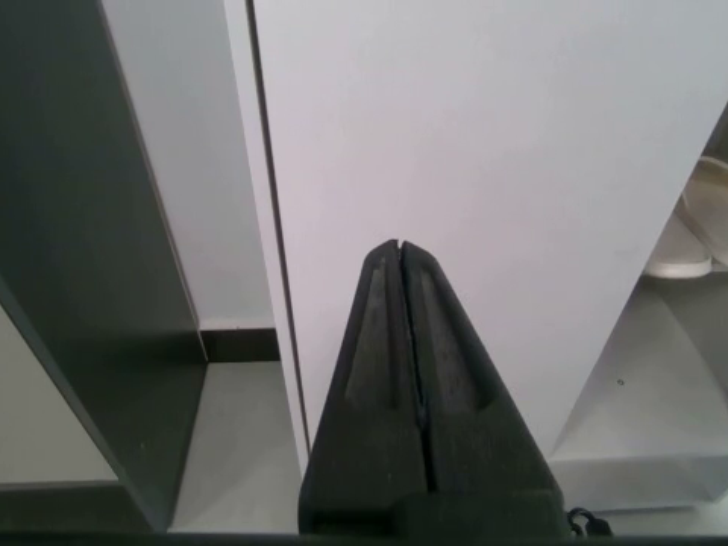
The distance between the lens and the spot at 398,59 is 24.1cm.
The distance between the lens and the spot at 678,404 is 57.1cm.
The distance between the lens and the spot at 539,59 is 24.5cm.
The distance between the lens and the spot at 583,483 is 56.3cm.
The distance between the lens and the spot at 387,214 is 30.0cm.
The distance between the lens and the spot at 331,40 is 23.3cm.
